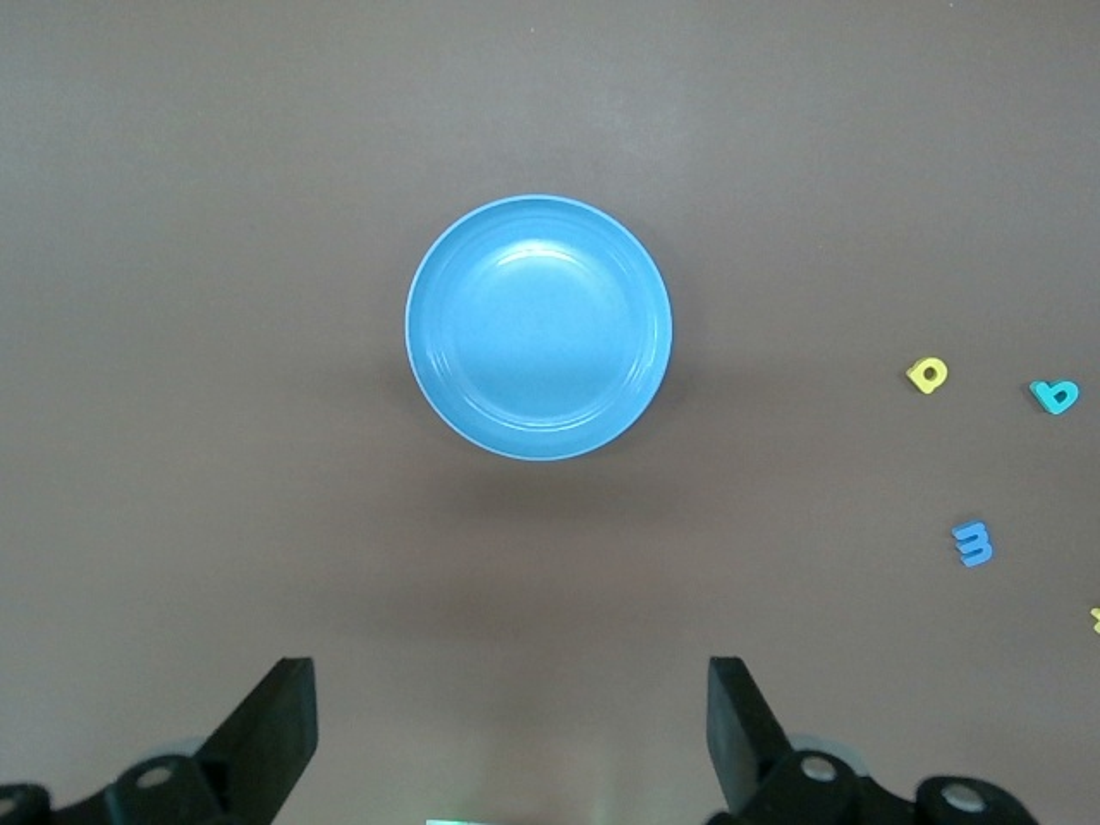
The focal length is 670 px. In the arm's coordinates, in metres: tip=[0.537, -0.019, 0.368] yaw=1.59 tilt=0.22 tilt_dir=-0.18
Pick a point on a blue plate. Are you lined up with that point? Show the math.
Blue plate: pixel (538, 327)
Where the gripper would land: (561, 360)
Error right in the picture ≈ -0.017 m
Error up in the picture ≈ 0.025 m
Picture right, in the arm's axes = (cos(yaw), sin(yaw)) = (cos(1.59), sin(1.59)) = (-0.019, 1.000)
Picture up, in the arm's axes = (-sin(yaw), cos(yaw)) = (-1.000, -0.019)
Move = error right · picture right + error up · picture up = -0.017 · (-0.019, 1.000) + 0.025 · (-1.000, -0.019) = (-0.025, -0.017) m
Goal = tip + move = (0.537, -0.019) + (-0.025, -0.017) = (0.512, -0.036) m
Distance to move = √((-0.025)² + (-0.017)²) = 0.030 m
Lined up (within 0.02 m)? 0.030 ≥ 0.02, so no
